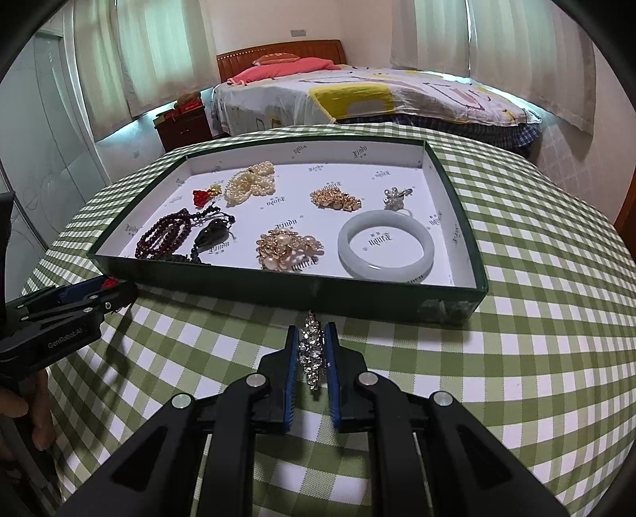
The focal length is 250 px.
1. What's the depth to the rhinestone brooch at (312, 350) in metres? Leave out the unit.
0.115
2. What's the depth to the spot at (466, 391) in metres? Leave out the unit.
0.098
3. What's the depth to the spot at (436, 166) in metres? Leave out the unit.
0.195
